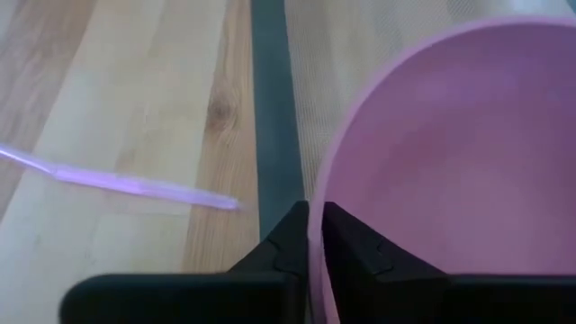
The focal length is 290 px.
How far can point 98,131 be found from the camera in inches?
6.26

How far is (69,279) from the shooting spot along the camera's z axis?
0.13 meters

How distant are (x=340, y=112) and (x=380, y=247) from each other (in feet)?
0.39

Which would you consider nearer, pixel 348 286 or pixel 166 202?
pixel 348 286

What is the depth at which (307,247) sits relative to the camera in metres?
0.07

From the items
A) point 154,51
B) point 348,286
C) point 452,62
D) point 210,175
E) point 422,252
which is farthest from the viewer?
point 154,51

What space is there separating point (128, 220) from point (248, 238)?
59 mm

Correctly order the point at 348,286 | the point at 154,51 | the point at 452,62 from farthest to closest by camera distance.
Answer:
the point at 154,51 → the point at 452,62 → the point at 348,286

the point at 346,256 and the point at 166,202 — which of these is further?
the point at 166,202

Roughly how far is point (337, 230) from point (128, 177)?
11.9 centimetres

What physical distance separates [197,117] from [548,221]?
18.3 centimetres

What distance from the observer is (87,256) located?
0.13 meters

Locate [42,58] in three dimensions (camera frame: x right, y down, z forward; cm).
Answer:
(-15.0, -6.4, 17.5)

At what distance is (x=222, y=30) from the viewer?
0.20 m

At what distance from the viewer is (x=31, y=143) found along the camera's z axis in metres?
0.15

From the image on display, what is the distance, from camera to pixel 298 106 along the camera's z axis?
6.97 inches

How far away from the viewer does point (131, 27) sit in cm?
19.2

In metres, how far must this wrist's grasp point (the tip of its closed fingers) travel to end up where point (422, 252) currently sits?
0.06

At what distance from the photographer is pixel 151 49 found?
18.5cm

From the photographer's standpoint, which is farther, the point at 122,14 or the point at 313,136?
the point at 122,14

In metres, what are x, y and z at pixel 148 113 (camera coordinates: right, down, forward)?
(-0.080, -0.029, 0.166)

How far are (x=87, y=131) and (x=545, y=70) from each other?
21.5 cm

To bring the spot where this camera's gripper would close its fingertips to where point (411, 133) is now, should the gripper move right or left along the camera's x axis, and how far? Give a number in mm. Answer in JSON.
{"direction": "right", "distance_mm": 42}

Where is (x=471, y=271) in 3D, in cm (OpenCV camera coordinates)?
(8.5, 5.0, 13.4)

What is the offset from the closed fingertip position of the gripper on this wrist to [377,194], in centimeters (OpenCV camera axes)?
(2.8, -0.5, 1.9)

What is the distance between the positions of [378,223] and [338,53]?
0.12 m

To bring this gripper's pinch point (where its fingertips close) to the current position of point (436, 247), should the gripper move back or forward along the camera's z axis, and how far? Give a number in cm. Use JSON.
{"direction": "forward", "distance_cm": 2.5}
